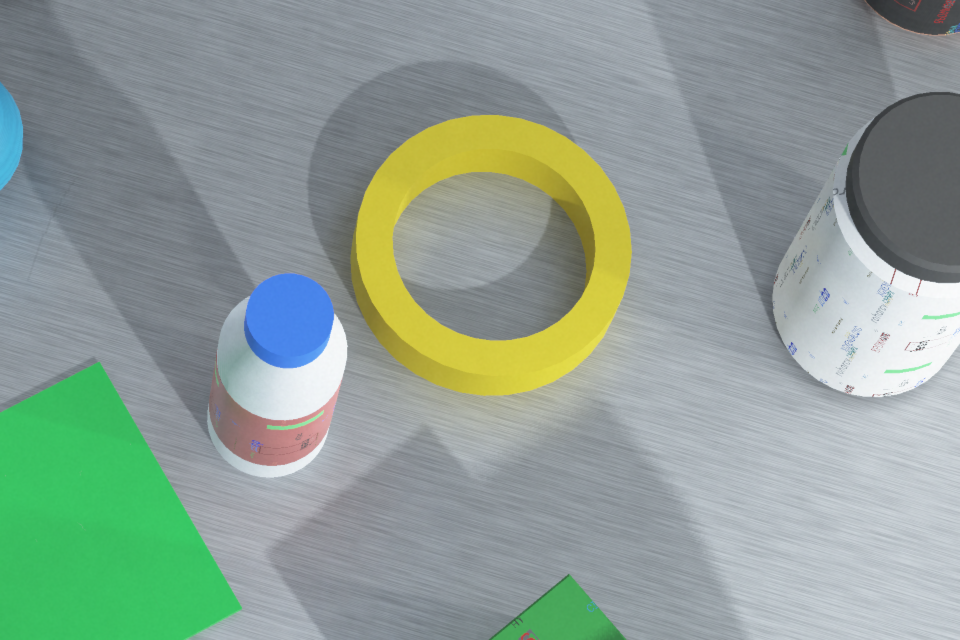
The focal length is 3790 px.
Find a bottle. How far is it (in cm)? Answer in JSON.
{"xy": [276, 377], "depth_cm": 130.4}
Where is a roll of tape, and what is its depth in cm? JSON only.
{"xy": [532, 165], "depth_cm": 142.8}
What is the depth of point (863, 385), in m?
1.414
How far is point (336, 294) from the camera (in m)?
1.420
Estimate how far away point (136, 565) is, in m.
1.375
